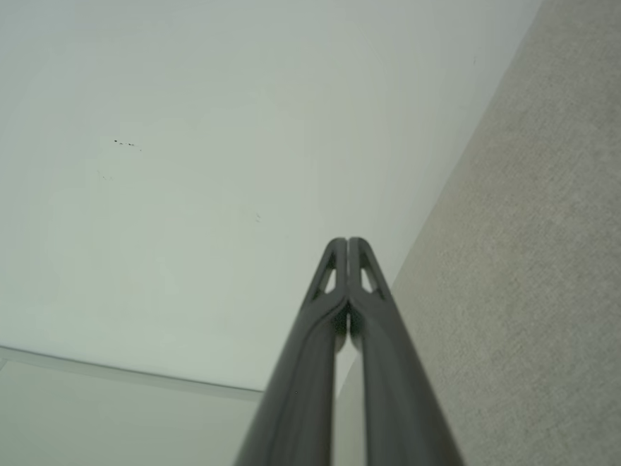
Tell me which of the spot at 584,44 and the spot at 579,290 sits nearer to the lens.
The spot at 579,290.
Find the depth of the spot at 273,161.
About 632 mm.
Can you see whether the spot at 76,219 or the spot at 400,219 is farther from the camera?
The spot at 76,219.
